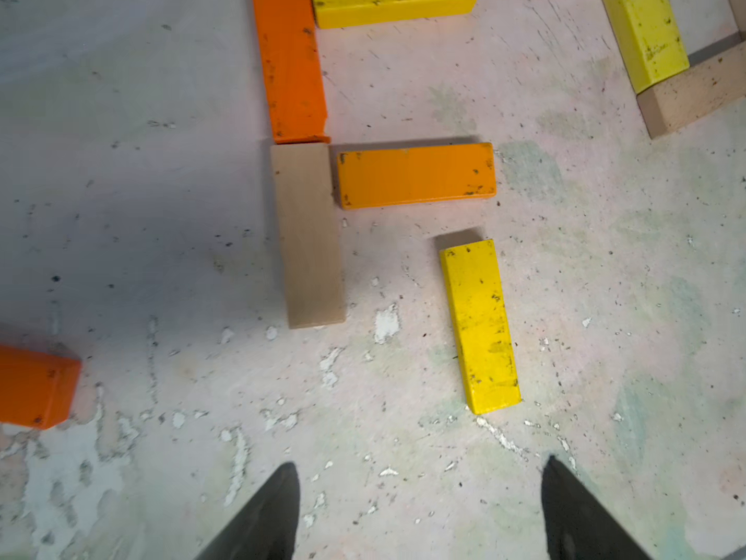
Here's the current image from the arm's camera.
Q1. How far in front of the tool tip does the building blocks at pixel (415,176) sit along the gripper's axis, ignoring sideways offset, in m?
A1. 0.130 meters

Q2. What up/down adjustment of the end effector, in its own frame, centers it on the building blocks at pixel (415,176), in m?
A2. 0.043 meters up

